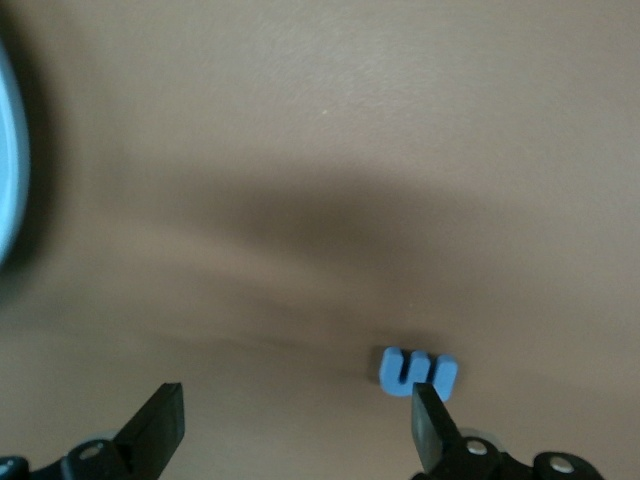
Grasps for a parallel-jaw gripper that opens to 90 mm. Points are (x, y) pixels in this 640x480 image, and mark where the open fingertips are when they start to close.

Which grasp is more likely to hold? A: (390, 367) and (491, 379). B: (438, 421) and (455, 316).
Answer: B

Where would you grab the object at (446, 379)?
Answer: [[428, 411], [455, 327]]

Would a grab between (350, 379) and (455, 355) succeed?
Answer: No

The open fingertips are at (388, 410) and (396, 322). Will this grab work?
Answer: Yes

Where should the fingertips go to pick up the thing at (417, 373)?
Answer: [[389, 325], [414, 403]]

